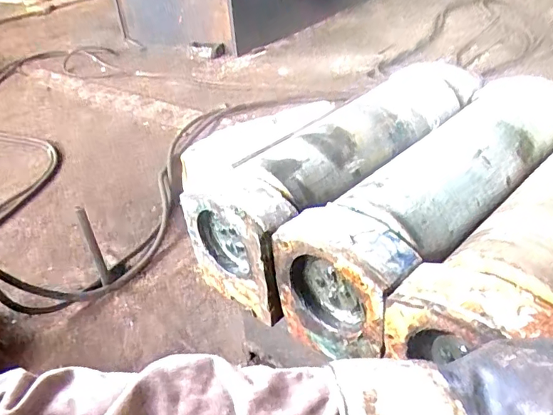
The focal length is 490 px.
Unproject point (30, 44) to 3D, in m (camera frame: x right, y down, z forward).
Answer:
(-0.913, -0.606, 1.774)

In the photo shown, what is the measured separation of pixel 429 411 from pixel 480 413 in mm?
32

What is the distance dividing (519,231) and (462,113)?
305mm

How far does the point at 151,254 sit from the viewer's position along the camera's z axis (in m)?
1.204

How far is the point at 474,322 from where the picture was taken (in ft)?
1.396

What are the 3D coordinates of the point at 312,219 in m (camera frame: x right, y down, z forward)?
(0.042, 0.014, 0.574)

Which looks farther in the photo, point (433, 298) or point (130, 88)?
point (130, 88)

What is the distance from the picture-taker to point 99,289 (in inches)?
43.60

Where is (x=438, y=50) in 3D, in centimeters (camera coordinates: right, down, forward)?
(69.6, -67.7, 215.5)

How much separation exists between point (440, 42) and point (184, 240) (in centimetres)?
160.2

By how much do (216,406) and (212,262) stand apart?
0.389 metres

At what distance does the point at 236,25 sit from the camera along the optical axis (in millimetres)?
2362

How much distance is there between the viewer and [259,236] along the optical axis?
566mm

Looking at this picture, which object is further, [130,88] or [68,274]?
[130,88]

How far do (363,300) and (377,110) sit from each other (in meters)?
0.325

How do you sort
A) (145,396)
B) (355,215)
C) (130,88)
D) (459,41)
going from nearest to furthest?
(145,396) → (355,215) → (130,88) → (459,41)

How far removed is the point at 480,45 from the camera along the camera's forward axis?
219.2 centimetres

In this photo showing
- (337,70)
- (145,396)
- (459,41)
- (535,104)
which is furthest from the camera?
(459,41)

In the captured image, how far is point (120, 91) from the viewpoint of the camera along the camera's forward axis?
1.747 meters

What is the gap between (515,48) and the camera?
2139 millimetres

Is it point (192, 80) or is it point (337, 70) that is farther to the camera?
point (337, 70)

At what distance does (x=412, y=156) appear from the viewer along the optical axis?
0.668m

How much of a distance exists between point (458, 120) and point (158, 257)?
77.7cm
